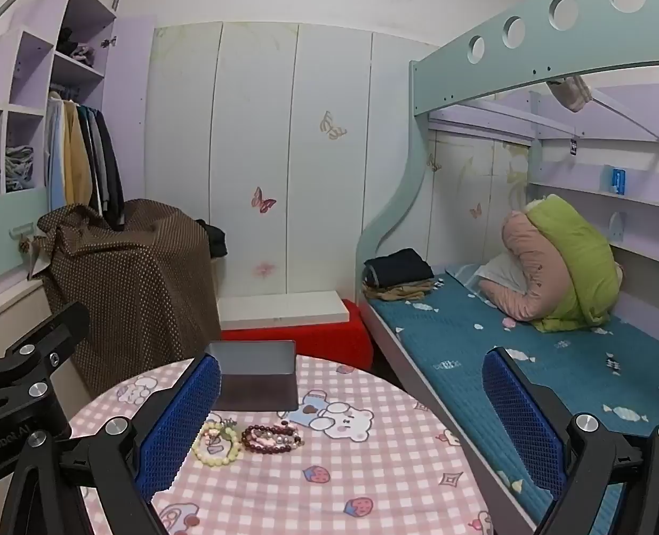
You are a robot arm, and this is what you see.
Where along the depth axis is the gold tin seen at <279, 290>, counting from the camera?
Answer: can't see any gold tin
